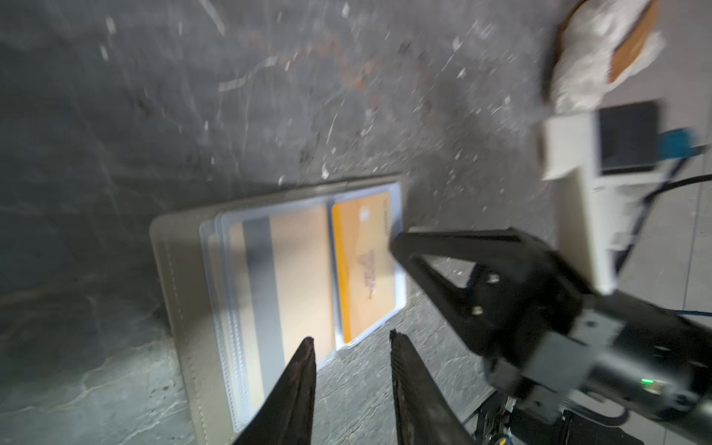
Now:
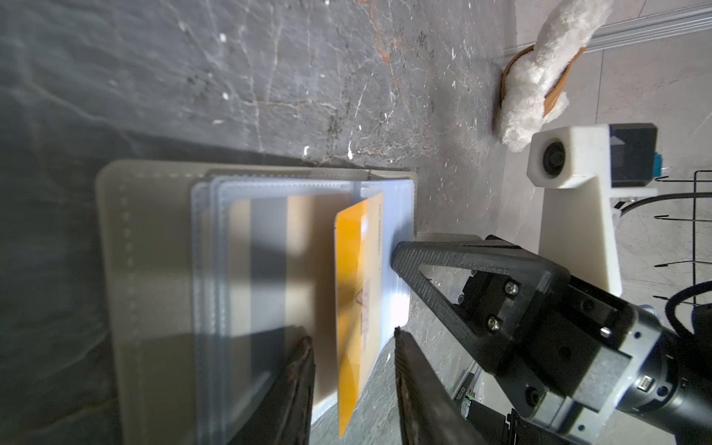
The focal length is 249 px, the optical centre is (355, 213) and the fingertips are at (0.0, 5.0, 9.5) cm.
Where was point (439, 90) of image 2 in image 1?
[438, 87]
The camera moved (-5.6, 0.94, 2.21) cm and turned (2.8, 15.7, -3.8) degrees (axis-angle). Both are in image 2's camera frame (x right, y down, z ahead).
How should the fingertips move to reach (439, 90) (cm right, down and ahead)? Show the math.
In image 1: (438, 87)
Lens distortion: small
Without the rotation = (438, 87) rotated by (-2.8, -15.7, 3.8) degrees = (373, 111)
Disparity in x = 373 − 439 = -66 px
Pixels from centre = 373 − 355 = 18 px
Depth = (focal length × move right − pixels from centre × move ahead) / disparity = (249 × (-5.6) − 18 × 2.21) / (-66) = (-1394.4 − 39.78) / (-66) = -1434.18 / (-66) = 21.7 cm
Right of the camera ≈ 7.4 cm
Down from the camera ≈ -10.0 cm
From the fingertips = (right, down, depth) − fingertips = (7.4, -10.0, 21.7) − (0.0, 5.0, 9.5) = (7.4, -15.0, 12.2) cm
If I closed now, would that point be between the fingertips? no
